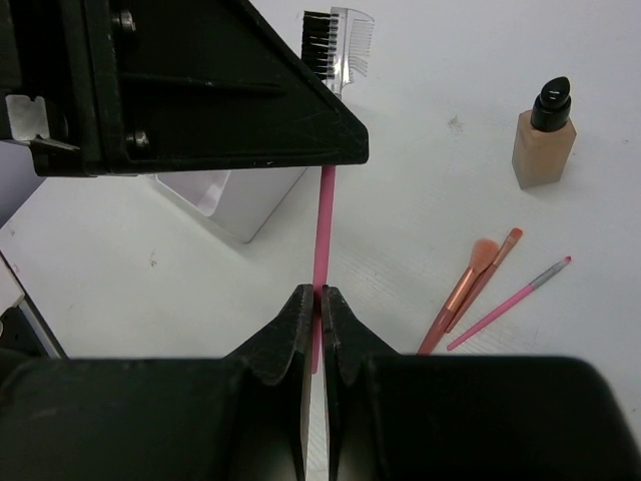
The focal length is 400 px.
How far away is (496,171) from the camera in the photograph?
0.352 m

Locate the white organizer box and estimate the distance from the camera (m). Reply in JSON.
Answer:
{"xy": [225, 195], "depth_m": 0.347}

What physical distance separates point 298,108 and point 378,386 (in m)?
0.106

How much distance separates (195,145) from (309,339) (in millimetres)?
63

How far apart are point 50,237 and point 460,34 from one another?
569mm

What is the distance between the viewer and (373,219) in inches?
14.73

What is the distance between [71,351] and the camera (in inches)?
17.03

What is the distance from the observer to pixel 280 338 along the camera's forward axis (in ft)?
0.301

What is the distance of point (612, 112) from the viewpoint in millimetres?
338

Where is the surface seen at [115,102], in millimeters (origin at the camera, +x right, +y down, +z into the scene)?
(-49, -33, 94)

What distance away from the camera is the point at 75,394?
0.105 ft

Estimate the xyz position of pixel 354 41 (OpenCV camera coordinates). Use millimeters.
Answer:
(13, -69, 137)

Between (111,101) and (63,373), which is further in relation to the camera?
(111,101)

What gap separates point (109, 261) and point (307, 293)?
418 millimetres

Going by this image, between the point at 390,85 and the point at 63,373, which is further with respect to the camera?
the point at 390,85

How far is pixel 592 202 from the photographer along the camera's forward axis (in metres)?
0.314

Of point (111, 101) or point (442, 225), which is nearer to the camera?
point (111, 101)

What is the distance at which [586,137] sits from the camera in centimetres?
33.7
